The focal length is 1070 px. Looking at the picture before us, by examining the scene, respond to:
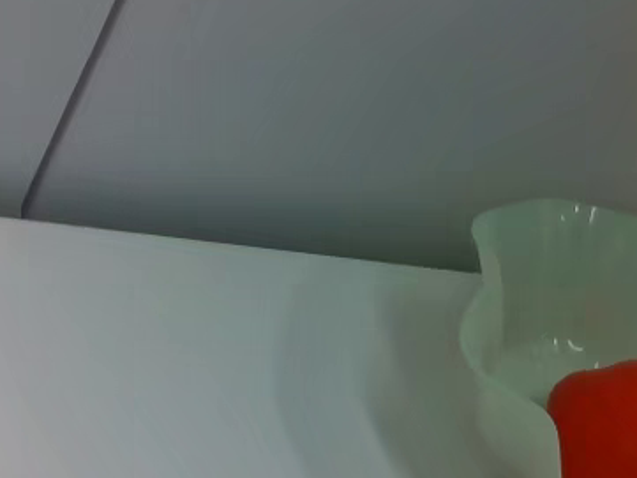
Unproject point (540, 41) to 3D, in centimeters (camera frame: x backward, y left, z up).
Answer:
(-43.4, -9.0, 8.0)

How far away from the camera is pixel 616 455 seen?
1.189ft

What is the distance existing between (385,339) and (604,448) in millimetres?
97

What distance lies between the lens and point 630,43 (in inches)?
18.06

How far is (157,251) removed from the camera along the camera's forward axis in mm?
394

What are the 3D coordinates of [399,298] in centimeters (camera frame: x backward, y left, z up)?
(-44.6, -3.4, -2.5)

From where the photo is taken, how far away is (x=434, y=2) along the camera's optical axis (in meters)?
0.396

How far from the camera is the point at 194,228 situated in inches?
17.10

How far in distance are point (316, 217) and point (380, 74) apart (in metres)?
0.076

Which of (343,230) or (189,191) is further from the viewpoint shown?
(343,230)

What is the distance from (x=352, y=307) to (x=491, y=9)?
0.127 meters

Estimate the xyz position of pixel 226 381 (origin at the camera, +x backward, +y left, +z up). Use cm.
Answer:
(-36.3, 3.1, -4.8)

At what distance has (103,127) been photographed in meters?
0.379

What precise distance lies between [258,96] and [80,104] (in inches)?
2.56

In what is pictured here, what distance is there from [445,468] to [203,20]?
178mm

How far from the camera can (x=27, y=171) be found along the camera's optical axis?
380mm

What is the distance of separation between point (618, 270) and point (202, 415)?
8.58 inches

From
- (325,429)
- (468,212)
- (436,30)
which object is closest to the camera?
(325,429)

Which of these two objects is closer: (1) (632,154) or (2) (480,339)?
(2) (480,339)

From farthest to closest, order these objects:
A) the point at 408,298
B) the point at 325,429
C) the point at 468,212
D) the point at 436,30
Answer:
the point at 468,212 → the point at 408,298 → the point at 436,30 → the point at 325,429

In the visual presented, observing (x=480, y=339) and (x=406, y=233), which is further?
(x=406, y=233)

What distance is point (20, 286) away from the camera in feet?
1.146

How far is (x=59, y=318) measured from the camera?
347mm
